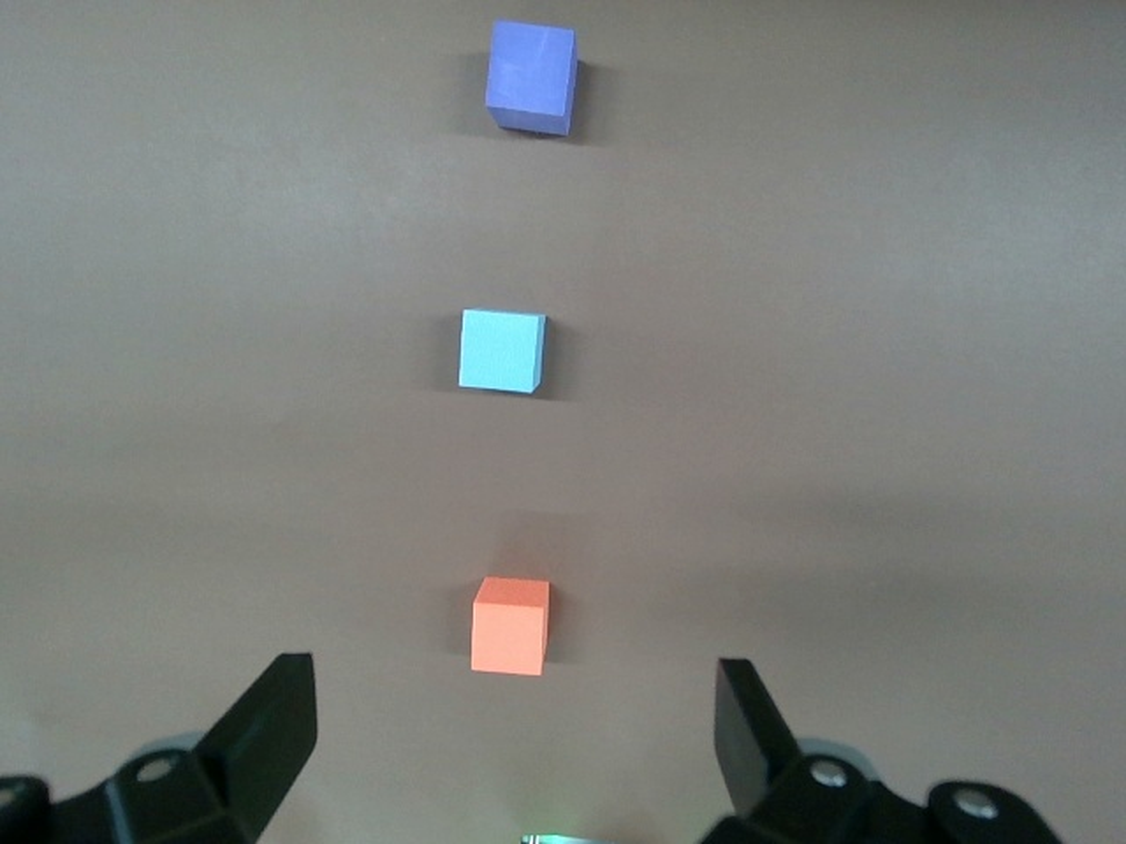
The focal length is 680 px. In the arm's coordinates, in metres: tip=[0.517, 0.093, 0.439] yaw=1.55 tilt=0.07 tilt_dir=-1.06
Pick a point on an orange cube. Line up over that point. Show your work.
Orange cube: pixel (512, 628)
Where the gripper would land: (579, 417)
Offset right in the picture ≈ -0.057 m
Offset up in the picture ≈ -0.175 m
Picture right, in the arm's axes = (cos(yaw), sin(yaw)) = (cos(1.55), sin(1.55)) = (0.021, 1.000)
Picture up, in the arm's axes = (-sin(yaw), cos(yaw)) = (-1.000, 0.021)
Move = offset right · picture right + offset up · picture up = -0.057 · (0.021, 1.000) + (-0.175) · (-1.000, 0.021) = (0.174, -0.061) m
New position = tip + move = (0.517, 0.093) + (0.174, -0.061) = (0.691, 0.032) m
Distance to move = √(0.174² + (-0.061)²) = 0.184 m
Lined up before moving (within 0.02 m)? 0.184 ≥ 0.02, so no
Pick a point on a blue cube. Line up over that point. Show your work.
Blue cube: pixel (500, 350)
Where the gripper would land: (579, 417)
Offset right in the picture ≈ -0.059 m
Offset up in the picture ≈ 0.061 m
Picture right, in the arm's axes = (cos(yaw), sin(yaw)) = (cos(1.55), sin(1.55)) = (0.021, 1.000)
Picture up, in the arm's axes = (-sin(yaw), cos(yaw)) = (-1.000, 0.021)
Move = offset right · picture right + offset up · picture up = -0.059 · (0.021, 1.000) + 0.061 · (-1.000, 0.021) = (-0.062, -0.058) m
New position = tip + move = (0.517, 0.093) + (-0.062, -0.058) = (0.455, 0.035) m
Distance to move = √((-0.062)² + (-0.058)²) = 0.085 m
Lined up before moving (within 0.02 m)? 0.085 ≥ 0.02, so no
